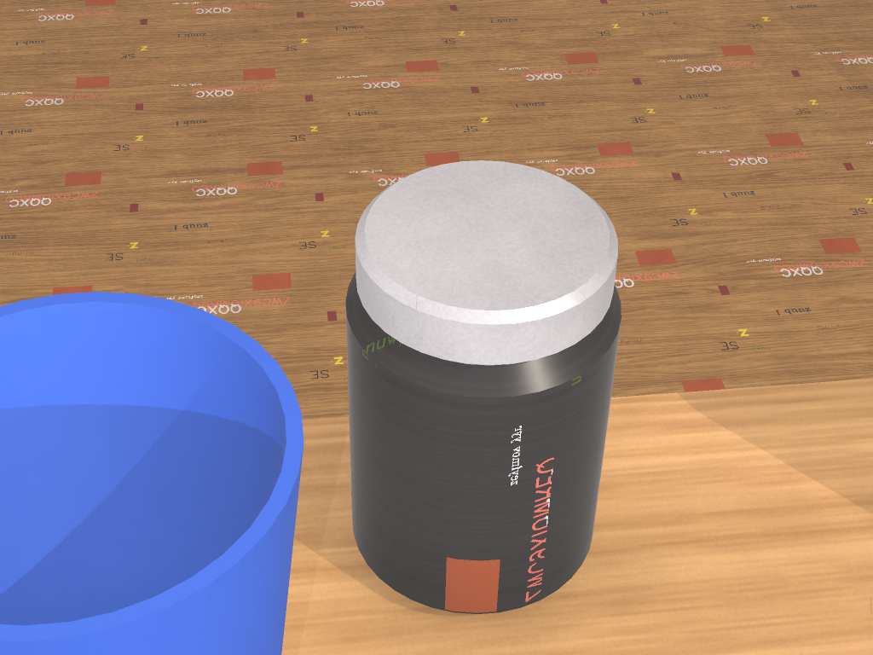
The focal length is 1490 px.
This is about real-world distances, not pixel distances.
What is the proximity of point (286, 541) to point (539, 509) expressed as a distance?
3.68 inches

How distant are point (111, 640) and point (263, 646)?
44 mm

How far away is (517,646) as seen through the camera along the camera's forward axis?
356mm

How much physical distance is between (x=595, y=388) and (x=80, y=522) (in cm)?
11.4

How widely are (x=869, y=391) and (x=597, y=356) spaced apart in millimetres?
140

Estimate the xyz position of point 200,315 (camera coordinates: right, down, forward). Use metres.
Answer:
(-0.045, -0.002, 0.282)

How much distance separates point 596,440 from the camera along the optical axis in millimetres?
338

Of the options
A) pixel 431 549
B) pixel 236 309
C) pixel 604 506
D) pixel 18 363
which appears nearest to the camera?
pixel 18 363

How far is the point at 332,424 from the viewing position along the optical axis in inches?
16.22

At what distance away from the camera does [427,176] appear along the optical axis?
33.3cm

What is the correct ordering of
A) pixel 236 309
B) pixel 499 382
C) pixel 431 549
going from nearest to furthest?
1. pixel 499 382
2. pixel 431 549
3. pixel 236 309

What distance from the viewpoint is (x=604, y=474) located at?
1.310ft

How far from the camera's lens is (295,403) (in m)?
0.26

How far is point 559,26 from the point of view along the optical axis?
211.0 centimetres

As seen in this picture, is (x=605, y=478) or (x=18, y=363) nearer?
(x=18, y=363)

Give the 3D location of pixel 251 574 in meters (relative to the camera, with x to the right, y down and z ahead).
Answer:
(-0.030, 0.041, 0.244)

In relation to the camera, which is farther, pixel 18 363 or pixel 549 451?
pixel 549 451

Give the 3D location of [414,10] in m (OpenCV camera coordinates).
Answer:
(-0.031, -0.455, 2.136)

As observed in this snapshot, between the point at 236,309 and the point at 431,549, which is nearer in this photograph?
the point at 431,549

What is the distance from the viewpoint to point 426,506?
1.097 ft

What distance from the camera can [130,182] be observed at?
1.81 meters
